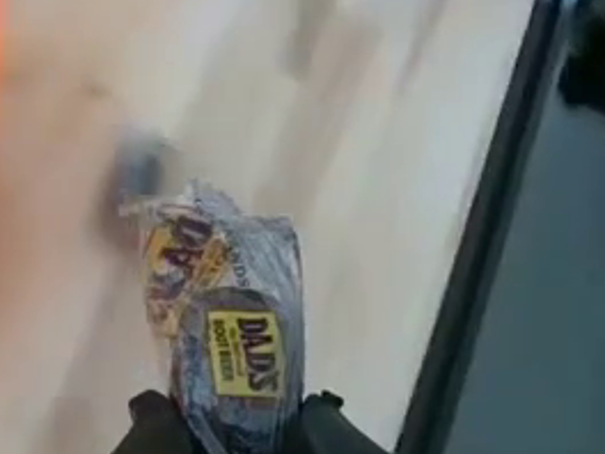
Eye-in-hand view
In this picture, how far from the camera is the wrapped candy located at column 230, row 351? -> Somewhere near 0.105 m.
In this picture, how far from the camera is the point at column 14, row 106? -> Somewhere near 0.316 m.
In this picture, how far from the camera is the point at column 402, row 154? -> Somewhere near 0.369 m.
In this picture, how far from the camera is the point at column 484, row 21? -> Somewhere near 0.410 m.
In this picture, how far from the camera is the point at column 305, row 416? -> Somewhere near 0.099 m.
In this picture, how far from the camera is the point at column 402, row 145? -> Somewhere near 0.371 m.
